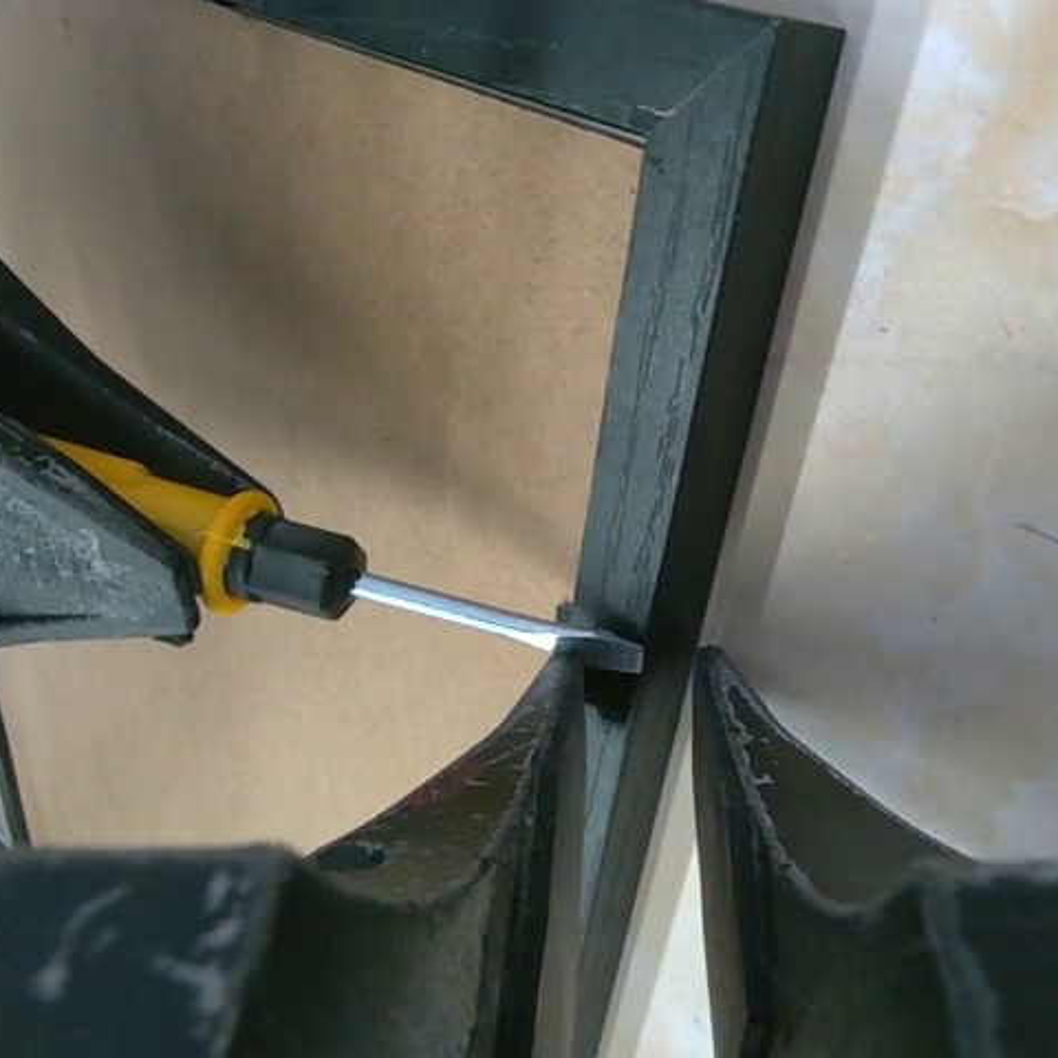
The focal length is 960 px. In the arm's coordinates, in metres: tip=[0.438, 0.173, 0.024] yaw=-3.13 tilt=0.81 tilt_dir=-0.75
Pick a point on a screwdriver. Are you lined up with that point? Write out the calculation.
Screwdriver: at (285, 563)
Where the gripper would land if it went straight down: (647, 666)
Error right in the picture ≈ -0.041 m
Error up in the picture ≈ 0.018 m
Picture right, in the arm's axes = (cos(yaw), sin(yaw)) = (cos(-3.13), sin(-3.13)) = (-1.000, -0.012)
Picture up, in the arm's axes = (-sin(yaw), cos(yaw)) = (0.012, -1.000)
Move = error right × picture right + error up × picture up = -0.041 × (-1.000, -0.012) + 0.018 × (0.012, -1.000) = (0.041, -0.018) m
New position = tip + move = (0.438, 0.173) + (0.041, -0.018) = (0.479, 0.155) m
Distance to move = √(0.041² + (-0.018)²) = 0.045 m
Lined up (within 0.02 m)? 0.045 ≥ 0.02, so no
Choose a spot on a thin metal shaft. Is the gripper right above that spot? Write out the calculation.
Thin metal shaft: at (598, 649)
Where the gripper would land if it went straight down: (647, 666)
Error right in the picture ≈ -0.002 m
Error up in the picture ≈ 0.007 m
Picture right, in the arm's axes = (cos(yaw), sin(yaw)) = (cos(-3.13), sin(-3.13)) = (-1.000, -0.012)
Picture up, in the arm's axes = (-sin(yaw), cos(yaw)) = (0.012, -1.000)
Move = error right × picture right + error up × picture up = -0.002 × (-1.000, -0.012) + 0.007 × (0.012, -1.000) = (0.002, -0.007) m
New position = tip + move = (0.438, 0.173) + (0.002, -0.007) = (0.440, 0.166) m
Distance to move = √(0.002² + (-0.007)²) = 0.007 m
Lined up (within 0.02 m)? 0.007 < 0.02, so yes
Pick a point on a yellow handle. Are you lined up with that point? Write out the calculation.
Yellow handle: at (201, 519)
Where the gripper would land if it went straight down: (647, 666)
Error right in the picture ≈ -0.051 m
Error up in the picture ≈ 0.025 m
Picture right, in the arm's axes = (cos(yaw), sin(yaw)) = (cos(-3.13), sin(-3.13)) = (-1.000, -0.012)
Picture up, in the arm's axes = (-sin(yaw), cos(yaw)) = (0.012, -1.000)
Move = error right × picture right + error up × picture up = -0.051 × (-1.000, -0.012) + 0.025 × (0.012, -1.000) = (0.051, -0.024) m
New position = tip + move = (0.438, 0.173) + (0.051, -0.024) = (0.489, 0.149) m
Distance to move = √(0.051² + (-0.024)²) = 0.056 m
Lined up (within 0.02 m)? 0.056 ≥ 0.02, so no
